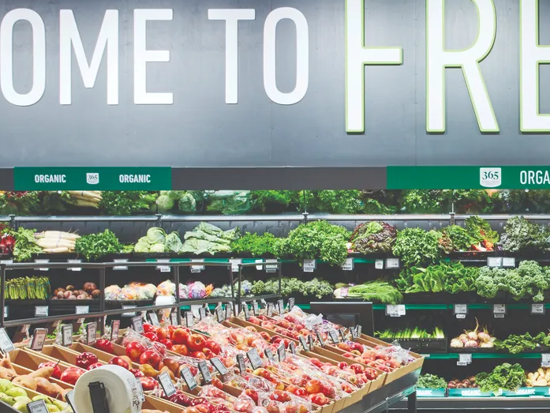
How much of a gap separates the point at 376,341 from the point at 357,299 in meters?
1.55

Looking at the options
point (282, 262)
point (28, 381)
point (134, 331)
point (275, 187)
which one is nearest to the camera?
point (28, 381)

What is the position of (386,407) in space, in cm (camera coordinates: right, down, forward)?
(69, 125, 501)

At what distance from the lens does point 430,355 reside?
24.8 ft

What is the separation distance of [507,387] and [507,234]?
1398mm

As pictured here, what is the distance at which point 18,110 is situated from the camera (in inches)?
267

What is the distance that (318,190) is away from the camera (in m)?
7.61

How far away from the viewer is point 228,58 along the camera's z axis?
682 centimetres

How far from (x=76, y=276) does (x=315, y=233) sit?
249 cm

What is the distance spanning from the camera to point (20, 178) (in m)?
6.48

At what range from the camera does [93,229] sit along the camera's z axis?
27.5ft

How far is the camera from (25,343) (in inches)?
149

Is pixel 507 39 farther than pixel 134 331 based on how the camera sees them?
Yes

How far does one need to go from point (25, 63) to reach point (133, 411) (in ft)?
16.6

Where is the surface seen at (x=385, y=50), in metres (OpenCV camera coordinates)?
(0.92, -1.29, 6.76)

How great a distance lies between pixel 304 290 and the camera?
755cm

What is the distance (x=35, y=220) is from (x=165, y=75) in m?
2.19

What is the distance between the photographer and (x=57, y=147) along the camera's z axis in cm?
677

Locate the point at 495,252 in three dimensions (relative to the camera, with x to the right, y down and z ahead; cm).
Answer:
(206, 43, 754)

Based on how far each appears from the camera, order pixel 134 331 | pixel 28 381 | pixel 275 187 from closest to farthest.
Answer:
pixel 28 381
pixel 134 331
pixel 275 187

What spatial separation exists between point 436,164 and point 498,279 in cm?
135

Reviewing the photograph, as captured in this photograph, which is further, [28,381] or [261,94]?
[261,94]
